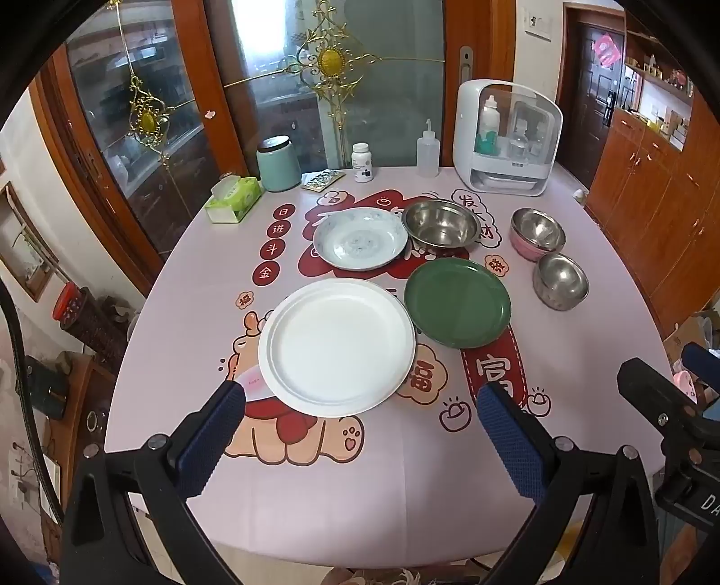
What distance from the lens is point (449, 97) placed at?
22.11 inches

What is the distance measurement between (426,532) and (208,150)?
107.2 cm

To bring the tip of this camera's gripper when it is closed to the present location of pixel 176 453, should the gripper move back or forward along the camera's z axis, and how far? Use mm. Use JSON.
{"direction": "back", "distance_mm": 70}

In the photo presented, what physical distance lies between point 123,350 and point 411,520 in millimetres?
1550

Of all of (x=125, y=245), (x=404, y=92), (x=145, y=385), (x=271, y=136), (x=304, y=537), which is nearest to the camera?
(x=304, y=537)

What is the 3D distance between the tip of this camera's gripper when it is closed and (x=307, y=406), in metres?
0.24

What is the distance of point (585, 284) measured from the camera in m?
0.36

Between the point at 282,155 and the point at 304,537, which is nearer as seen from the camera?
the point at 304,537

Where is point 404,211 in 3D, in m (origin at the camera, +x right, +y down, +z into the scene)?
(0.088, -0.178, 0.502)

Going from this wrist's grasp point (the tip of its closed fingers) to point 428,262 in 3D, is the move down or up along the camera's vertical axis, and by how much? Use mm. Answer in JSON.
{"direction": "up", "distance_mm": 108}

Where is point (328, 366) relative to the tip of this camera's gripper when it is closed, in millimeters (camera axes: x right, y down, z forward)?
(-42, 52, 255)

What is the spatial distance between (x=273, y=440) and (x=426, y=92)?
84.9 cm

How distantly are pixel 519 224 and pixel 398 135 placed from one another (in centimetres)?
45.1

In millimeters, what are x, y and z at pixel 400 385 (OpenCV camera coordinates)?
(57, 109, 361)

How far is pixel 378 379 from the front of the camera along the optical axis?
35.9 centimetres

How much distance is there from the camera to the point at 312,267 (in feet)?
1.66

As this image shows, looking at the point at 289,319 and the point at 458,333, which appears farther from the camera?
the point at 289,319

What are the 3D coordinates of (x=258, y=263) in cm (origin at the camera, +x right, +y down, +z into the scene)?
(-20.0, -8.4, 52.6)

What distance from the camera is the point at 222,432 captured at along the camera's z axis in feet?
0.28

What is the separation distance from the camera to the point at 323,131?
676 mm

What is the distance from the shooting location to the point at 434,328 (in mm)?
399

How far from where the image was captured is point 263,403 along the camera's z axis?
358mm

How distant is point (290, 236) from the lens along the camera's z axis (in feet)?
1.85

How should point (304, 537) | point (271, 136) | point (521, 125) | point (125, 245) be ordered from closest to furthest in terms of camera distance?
point (304, 537), point (521, 125), point (271, 136), point (125, 245)

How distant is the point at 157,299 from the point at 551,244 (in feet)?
2.73

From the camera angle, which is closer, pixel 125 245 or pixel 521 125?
pixel 521 125

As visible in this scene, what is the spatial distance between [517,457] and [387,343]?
0.33 metres
